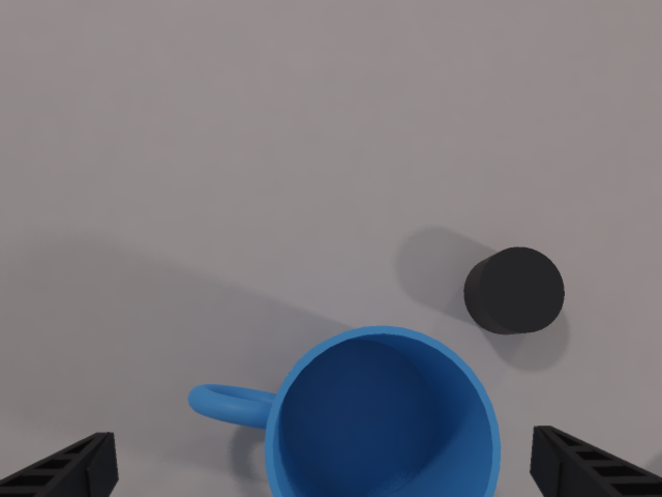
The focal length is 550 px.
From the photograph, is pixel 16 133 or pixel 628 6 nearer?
pixel 16 133

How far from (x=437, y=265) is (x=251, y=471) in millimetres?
147

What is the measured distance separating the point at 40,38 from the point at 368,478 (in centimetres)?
30.7

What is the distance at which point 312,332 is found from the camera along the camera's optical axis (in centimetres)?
29.5

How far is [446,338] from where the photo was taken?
0.298m

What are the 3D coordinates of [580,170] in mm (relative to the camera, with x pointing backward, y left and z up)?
(-320, -147, 46)

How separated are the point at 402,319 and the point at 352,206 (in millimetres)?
69

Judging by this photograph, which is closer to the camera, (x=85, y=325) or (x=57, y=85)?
(x=85, y=325)

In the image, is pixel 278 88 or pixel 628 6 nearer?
pixel 278 88

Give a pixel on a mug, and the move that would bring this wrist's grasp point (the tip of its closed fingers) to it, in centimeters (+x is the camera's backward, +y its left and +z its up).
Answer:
(370, 419), offset (-15.2, -2.2, -4.0)

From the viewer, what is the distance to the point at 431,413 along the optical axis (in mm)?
286

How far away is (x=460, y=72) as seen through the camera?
1.076 ft

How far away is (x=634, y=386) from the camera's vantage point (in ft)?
0.978

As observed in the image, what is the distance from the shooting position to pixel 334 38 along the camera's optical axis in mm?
328

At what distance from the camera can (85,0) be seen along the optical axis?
324mm

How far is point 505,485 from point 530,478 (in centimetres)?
1.4

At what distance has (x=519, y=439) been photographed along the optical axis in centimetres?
29.0

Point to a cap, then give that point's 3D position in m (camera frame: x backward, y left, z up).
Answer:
(514, 292), at (-0.276, -0.093, -0.022)

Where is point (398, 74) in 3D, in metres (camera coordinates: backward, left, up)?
(-0.326, -0.040, 0.104)
